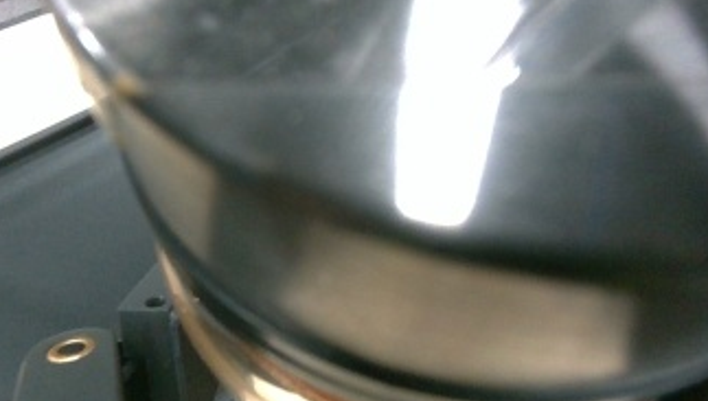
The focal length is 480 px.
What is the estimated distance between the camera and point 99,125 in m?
0.29

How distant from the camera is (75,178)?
0.27 metres

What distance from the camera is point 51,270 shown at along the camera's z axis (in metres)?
0.23

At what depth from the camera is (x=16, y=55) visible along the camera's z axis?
32.2 centimetres

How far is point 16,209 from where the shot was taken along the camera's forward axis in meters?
0.25

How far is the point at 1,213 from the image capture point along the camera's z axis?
0.813ft

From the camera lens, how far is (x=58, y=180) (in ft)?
0.86

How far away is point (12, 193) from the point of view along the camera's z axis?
0.26 meters

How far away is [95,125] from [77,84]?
0.04 m

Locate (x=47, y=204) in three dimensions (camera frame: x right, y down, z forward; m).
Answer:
(-0.168, 0.002, 0.253)

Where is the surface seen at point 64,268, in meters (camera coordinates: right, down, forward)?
(-0.146, 0.034, 0.232)

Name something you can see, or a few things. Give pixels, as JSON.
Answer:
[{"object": "shiny lid", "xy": [443, 176]}]
